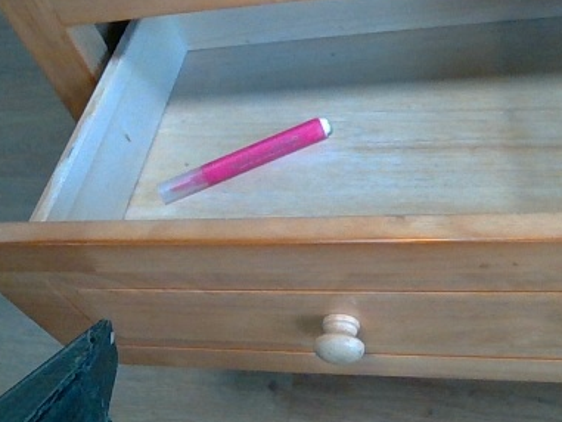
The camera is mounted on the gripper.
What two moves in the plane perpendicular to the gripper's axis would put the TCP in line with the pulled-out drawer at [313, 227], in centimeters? 0.1 left, 6.3 down
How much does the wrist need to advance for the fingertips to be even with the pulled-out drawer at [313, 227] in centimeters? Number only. 13.3
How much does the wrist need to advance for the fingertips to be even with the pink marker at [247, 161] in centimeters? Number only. 30.4
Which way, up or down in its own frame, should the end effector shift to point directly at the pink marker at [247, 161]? down
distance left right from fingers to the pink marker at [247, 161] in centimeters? 4.5 left
